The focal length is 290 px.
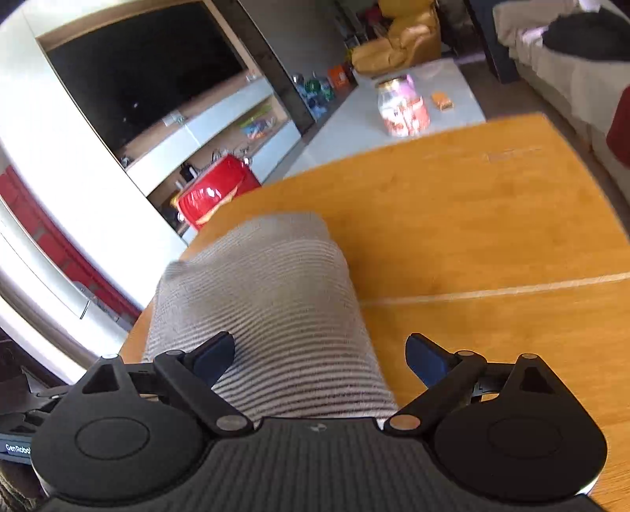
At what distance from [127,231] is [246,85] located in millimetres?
1677

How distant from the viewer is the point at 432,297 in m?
0.19

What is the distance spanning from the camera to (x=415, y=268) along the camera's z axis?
8.38 inches

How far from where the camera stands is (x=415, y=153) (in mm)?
333

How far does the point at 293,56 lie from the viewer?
313.3 centimetres

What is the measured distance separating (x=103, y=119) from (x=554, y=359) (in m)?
2.08

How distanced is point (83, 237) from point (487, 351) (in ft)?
5.79

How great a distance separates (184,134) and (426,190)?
76.60 inches

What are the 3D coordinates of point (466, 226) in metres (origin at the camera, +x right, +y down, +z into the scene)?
(0.118, -0.033, 0.213)

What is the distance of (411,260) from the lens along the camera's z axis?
221 millimetres

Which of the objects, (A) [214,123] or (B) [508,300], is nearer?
(B) [508,300]

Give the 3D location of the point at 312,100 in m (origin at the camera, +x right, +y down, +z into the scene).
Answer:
(-0.073, -1.946, 3.022)

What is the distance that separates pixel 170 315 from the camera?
0.17 meters

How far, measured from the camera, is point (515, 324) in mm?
142

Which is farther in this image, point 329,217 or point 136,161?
point 136,161

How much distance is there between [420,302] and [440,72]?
1290mm

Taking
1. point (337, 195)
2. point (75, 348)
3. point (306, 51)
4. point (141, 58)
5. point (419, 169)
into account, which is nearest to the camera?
point (419, 169)

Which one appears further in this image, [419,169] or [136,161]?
[136,161]

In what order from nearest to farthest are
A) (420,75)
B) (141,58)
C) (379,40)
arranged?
(420,75)
(141,58)
(379,40)

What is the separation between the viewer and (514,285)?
158 mm

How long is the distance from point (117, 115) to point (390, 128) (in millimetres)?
1721

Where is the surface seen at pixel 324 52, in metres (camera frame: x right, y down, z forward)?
(0.095, -3.470, 3.828)

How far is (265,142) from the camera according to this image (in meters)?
2.33
